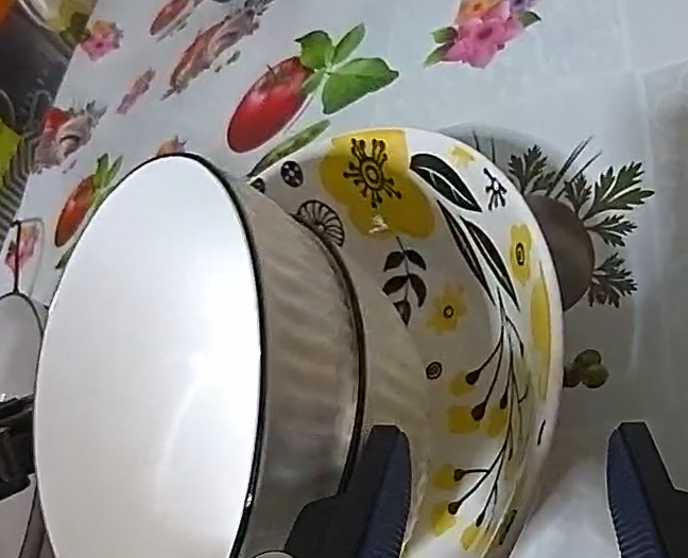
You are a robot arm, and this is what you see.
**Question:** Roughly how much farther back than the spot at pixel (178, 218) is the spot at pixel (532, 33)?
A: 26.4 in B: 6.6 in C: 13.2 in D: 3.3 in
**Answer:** D: 3.3 in

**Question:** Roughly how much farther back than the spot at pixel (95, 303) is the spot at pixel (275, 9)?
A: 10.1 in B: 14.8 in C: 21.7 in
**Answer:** A: 10.1 in

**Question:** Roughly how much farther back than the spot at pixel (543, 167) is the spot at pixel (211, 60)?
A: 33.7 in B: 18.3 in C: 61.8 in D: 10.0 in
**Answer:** D: 10.0 in

